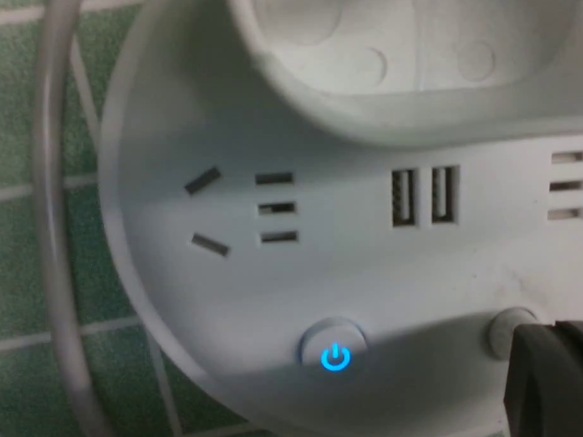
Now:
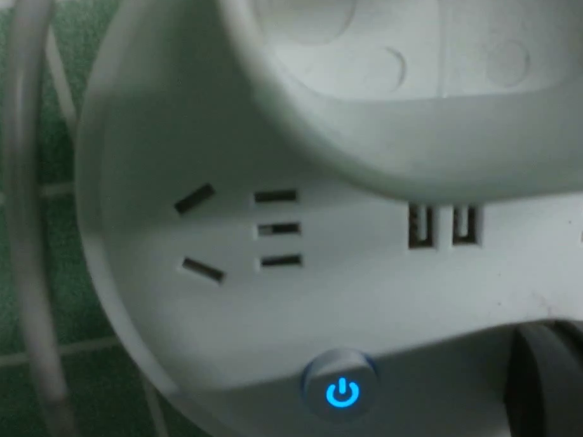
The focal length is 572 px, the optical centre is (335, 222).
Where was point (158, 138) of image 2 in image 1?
[171, 126]
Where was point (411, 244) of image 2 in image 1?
[395, 222]
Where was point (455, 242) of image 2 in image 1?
[434, 220]
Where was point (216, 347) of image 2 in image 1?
[222, 316]
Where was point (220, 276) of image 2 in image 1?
[225, 251]
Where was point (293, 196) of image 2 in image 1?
[290, 178]
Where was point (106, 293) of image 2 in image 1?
[124, 268]
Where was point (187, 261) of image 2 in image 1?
[195, 237]
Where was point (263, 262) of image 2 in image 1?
[263, 239]
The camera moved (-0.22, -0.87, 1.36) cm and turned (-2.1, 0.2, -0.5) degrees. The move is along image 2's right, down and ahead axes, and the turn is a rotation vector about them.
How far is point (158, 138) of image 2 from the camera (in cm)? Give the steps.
In image 1: (171, 126)
Lens distortion: small
Corrected for the turn = (171, 126) rotated by (2.1, -0.2, 0.5) degrees = (169, 103)
Disparity in y = 103 − 138 = -35 px
Pixels from centre = 103 − 222 = -119 px
Depth = (focal length × move down − pixels from centre × move ahead) ÷ disparity = (572 × (-0.87) − (-119) × 1.36) ÷ (-35) = (-497.64 − (-161.84)) ÷ (-35) = -335.8 ÷ (-35) = 9.6 cm
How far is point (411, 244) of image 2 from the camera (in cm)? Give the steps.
In image 1: (395, 222)
Lens distortion: small
Corrected for the turn = (395, 222) rotated by (2.1, -0.2, 0.5) degrees = (393, 202)
Disparity in y = 202 − 244 = -42 px
Pixels from centre = 202 − 222 = -20 px
Depth = (focal length × move down − pixels from centre × move ahead) ÷ disparity = (572 × (-0.87) − (-20) × 1.36) ÷ (-42) = (-497.64 − (-27.2)) ÷ (-42) = -470.44 ÷ (-42) = 11.2 cm
